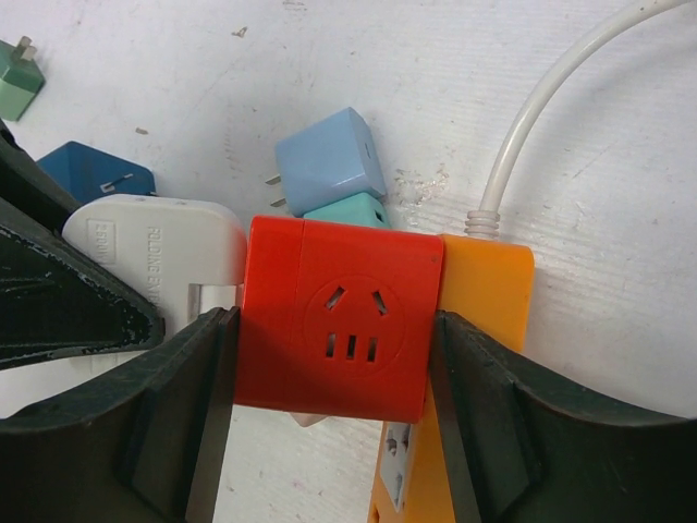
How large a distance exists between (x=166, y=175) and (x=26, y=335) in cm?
17.4

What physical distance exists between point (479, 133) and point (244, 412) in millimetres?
184

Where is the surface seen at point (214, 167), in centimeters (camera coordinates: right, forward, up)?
(-8.0, 28.0, 5.6)

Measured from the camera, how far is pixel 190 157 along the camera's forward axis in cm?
28.9

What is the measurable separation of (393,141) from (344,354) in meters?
0.129

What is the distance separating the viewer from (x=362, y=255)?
0.139 m

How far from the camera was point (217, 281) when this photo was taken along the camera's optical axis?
15.1 centimetres

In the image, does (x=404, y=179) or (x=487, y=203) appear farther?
(x=404, y=179)

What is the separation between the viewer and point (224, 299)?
0.155m

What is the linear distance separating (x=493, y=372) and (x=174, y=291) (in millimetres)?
102

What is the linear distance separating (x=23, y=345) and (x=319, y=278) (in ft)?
0.305

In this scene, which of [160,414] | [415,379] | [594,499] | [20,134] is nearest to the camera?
[594,499]

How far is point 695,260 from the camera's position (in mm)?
177

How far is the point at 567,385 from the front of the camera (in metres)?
0.086

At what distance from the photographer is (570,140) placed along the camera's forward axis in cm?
20.0

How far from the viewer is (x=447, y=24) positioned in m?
0.230

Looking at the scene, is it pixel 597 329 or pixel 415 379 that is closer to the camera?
pixel 415 379

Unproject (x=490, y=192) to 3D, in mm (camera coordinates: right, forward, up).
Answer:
(54, 181, 26)

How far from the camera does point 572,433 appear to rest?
5.8 cm

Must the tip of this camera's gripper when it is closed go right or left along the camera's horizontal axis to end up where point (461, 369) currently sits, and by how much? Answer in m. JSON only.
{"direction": "right", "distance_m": 0.031}

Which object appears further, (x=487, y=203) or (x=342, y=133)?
(x=342, y=133)

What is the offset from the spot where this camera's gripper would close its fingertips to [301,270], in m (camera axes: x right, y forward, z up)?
(-0.009, -0.011, 0.015)

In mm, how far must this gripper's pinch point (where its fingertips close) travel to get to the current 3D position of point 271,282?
24

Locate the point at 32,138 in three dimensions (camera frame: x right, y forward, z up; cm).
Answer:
(-24.6, 36.1, 9.5)

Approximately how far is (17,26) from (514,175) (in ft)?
1.393

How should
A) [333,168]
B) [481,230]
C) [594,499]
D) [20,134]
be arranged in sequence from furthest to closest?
[20,134] → [333,168] → [481,230] → [594,499]

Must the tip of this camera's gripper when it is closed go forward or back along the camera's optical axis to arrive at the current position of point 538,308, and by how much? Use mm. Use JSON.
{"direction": "forward", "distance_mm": 49}
